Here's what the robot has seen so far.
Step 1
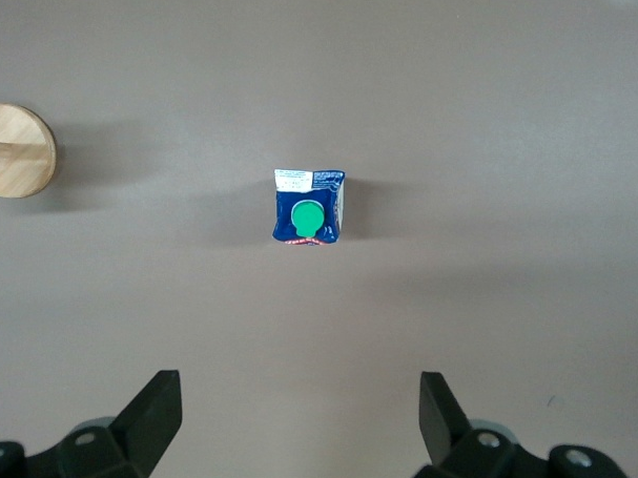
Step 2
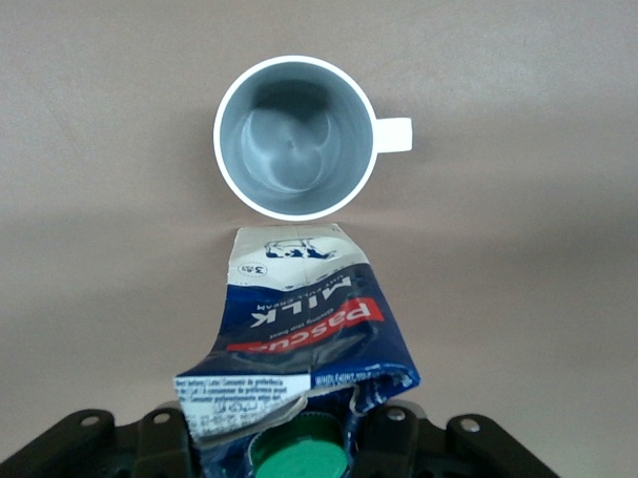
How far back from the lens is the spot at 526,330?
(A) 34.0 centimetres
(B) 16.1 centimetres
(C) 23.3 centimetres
(A)
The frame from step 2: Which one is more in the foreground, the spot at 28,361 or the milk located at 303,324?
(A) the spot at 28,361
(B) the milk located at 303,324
(B)
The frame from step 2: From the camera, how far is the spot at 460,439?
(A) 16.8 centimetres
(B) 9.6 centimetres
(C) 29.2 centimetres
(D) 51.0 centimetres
(B)
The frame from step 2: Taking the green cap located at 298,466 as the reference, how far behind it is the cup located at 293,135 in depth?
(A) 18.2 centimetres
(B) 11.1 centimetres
(A)
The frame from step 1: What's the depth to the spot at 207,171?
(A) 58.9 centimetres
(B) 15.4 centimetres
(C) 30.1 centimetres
(A)
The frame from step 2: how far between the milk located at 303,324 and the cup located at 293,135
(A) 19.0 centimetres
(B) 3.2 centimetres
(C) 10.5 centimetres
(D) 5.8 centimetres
(A)
